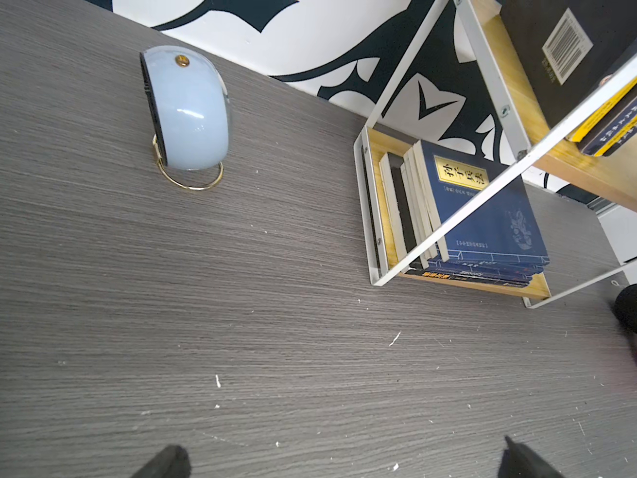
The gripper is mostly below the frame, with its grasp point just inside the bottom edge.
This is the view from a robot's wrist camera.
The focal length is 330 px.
[request] Is the navy blue book at pixel <497, 236> less than 0.46m away from the gripper tips or not?
[1] No
[2] Yes
[reply] [2]
[request] In this wrist-cam shot, should you move up or down to point straight at the alarm clock at pixel <183, 83>?
[1] up
[2] down
[reply] [1]
[request] L/R offset to the alarm clock at pixel <183, 83> from the tips?
[1] 0.12m to the right
[2] 0.12m to the left
[reply] [2]
[request] What is the depth gap between the gripper fingertips and the alarm clock at pixel <183, 83>, along the approach direction only?
[1] 1.06m
[2] 0.22m
[3] 0.62m
[4] 0.37m
[reply] [2]
